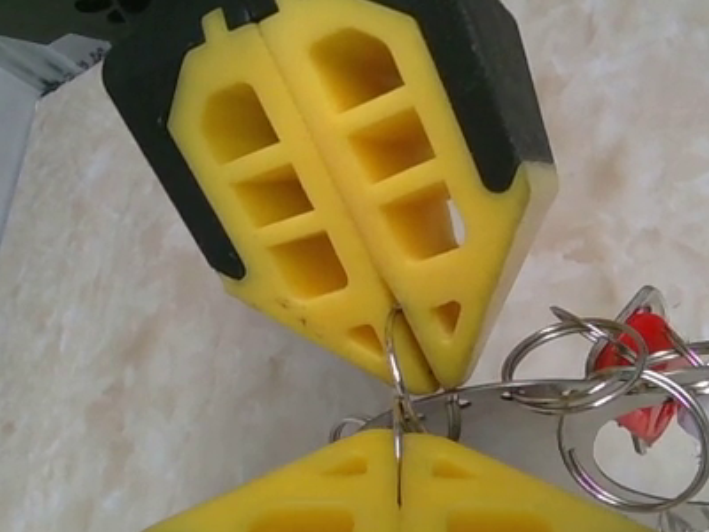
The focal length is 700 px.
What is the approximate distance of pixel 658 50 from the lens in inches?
13.35

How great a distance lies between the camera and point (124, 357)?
49.8 centimetres

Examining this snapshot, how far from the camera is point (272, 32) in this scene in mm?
89

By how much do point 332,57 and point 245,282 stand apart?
0.037 meters

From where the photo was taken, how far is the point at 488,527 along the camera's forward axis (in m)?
0.074

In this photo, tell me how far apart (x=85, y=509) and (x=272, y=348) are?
16.5 centimetres

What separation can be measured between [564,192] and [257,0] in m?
0.280

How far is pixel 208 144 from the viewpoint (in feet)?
0.325

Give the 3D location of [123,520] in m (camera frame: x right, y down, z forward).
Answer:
(-0.138, 0.152, 0.436)

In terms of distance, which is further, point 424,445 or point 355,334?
point 355,334

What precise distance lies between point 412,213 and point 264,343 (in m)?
0.333

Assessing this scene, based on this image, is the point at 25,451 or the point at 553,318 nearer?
the point at 553,318

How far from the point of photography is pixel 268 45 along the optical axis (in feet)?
0.295

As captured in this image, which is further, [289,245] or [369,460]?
[289,245]

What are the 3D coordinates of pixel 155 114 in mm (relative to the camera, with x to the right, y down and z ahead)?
(-28, -21, 99)

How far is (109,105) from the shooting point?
2.172 ft

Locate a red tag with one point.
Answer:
[649, 419]

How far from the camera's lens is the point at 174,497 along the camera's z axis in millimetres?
419
